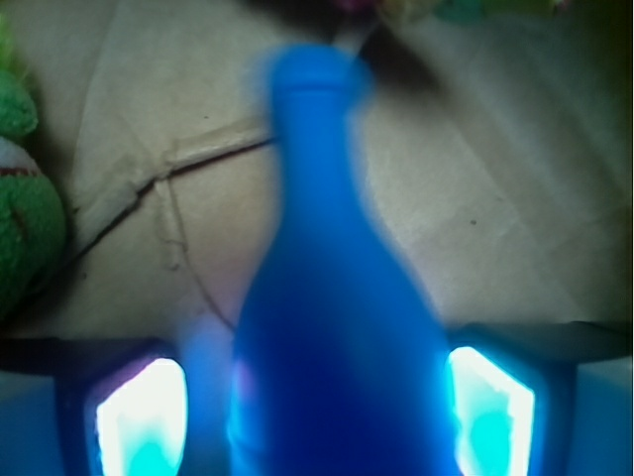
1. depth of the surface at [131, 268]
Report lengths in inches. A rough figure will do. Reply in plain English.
Looks like 3 in.
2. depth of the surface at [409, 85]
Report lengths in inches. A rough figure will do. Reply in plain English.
Looks like 3 in.
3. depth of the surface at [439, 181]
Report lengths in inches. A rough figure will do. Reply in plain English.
Looks like 3 in.
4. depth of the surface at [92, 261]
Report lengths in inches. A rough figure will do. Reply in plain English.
Looks like 3 in.
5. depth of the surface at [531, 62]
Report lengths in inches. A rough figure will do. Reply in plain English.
Looks like 3 in.
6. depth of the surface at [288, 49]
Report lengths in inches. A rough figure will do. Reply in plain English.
Looks like 3 in.
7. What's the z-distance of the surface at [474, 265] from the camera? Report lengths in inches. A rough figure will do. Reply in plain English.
That's 3 in.
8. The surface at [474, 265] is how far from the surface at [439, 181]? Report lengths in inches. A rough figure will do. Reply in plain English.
approx 1 in
